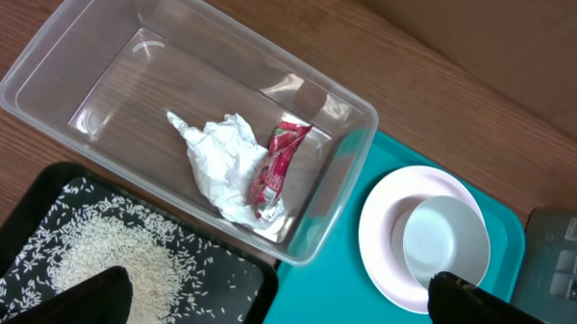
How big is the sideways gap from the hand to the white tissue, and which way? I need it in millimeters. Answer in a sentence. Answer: The arm's lateral step to align the jaws with the white tissue is 62 mm left.
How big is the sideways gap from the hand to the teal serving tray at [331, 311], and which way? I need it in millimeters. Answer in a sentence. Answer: The arm's lateral step to align the jaws with the teal serving tray is 60 mm right.
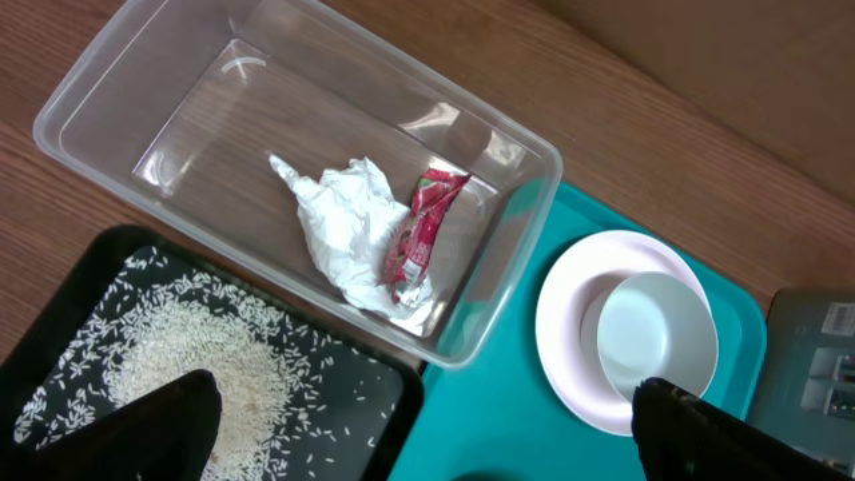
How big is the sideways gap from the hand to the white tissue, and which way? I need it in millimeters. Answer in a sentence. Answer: The arm's lateral step to align the jaws with the white tissue is 62 mm left.
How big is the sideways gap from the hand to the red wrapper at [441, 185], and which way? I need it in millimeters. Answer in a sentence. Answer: The arm's lateral step to align the jaws with the red wrapper is 10 mm right.
